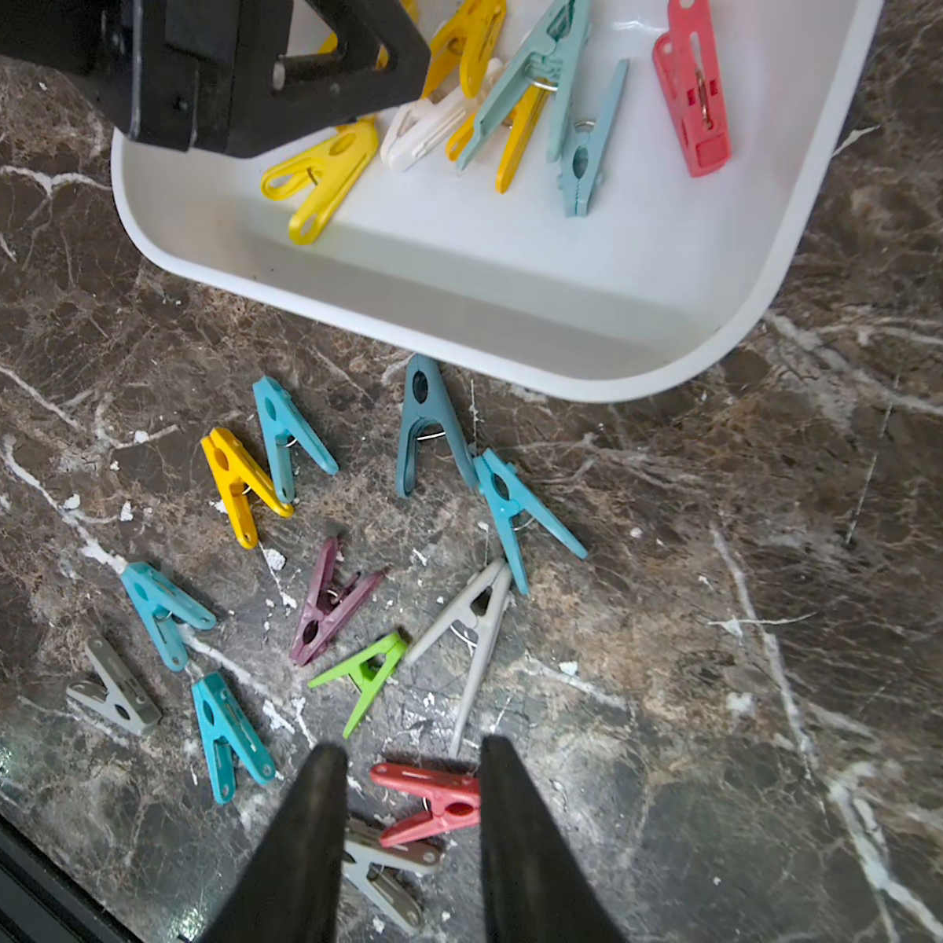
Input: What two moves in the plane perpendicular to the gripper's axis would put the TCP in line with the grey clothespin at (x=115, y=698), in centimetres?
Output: left 15.2 centimetres, then down 13.2 centimetres
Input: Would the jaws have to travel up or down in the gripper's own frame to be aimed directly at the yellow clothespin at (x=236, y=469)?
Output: down
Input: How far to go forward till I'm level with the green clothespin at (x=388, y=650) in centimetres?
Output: 11.2 centimetres
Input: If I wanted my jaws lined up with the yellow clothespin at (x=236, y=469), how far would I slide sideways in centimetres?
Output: left 8.5 centimetres
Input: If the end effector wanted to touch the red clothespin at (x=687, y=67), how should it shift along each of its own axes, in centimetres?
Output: right 9.7 centimetres, then up 12.3 centimetres, then forward 16.5 centimetres
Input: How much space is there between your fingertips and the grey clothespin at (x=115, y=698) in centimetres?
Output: 24.0 centimetres
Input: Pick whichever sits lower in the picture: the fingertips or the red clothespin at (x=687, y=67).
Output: the fingertips
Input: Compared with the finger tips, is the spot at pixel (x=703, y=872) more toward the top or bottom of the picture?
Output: bottom
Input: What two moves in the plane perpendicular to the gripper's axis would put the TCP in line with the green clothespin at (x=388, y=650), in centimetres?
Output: left 1.0 centimetres, then down 8.2 centimetres
